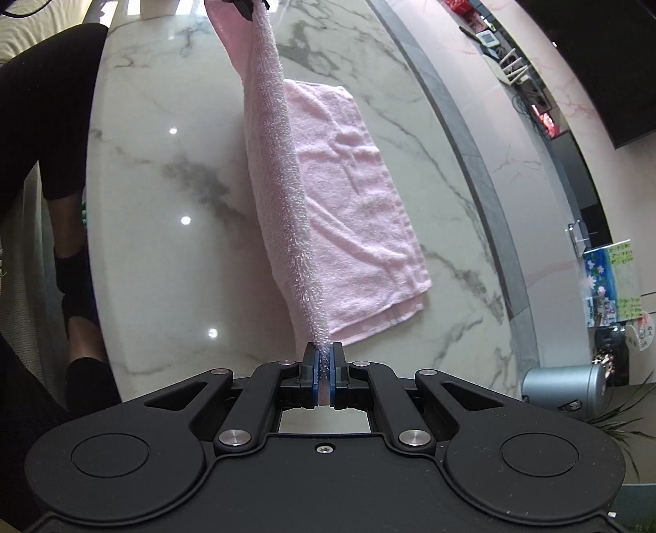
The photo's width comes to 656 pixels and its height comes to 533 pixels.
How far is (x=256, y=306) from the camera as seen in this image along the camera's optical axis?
0.285 meters

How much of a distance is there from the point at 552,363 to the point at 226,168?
5.164ft

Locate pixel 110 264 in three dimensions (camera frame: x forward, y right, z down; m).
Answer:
(0.227, -0.196, -0.011)

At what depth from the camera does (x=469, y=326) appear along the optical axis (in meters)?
0.422

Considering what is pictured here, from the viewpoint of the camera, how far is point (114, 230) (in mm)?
234

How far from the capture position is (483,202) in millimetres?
1217

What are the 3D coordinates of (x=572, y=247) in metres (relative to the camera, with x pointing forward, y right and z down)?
(1.036, 1.082, -0.126)

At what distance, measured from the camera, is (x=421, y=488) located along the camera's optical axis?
4.2 cm

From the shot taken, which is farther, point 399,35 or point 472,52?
point 399,35

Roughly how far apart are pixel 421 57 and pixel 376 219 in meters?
1.552

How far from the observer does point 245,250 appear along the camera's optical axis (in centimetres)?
29.2

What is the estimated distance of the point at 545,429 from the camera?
0.165 feet

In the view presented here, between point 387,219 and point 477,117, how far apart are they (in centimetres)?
130.4

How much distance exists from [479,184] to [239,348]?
52.27 inches

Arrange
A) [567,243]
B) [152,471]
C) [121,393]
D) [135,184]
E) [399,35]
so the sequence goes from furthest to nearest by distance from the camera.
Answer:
[399,35]
[567,243]
[135,184]
[121,393]
[152,471]

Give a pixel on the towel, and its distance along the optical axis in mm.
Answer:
(352, 204), 345 mm

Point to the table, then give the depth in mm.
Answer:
[163, 204], 261 mm

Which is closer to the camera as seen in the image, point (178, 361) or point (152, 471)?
point (152, 471)

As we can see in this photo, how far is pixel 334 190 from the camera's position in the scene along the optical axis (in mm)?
332
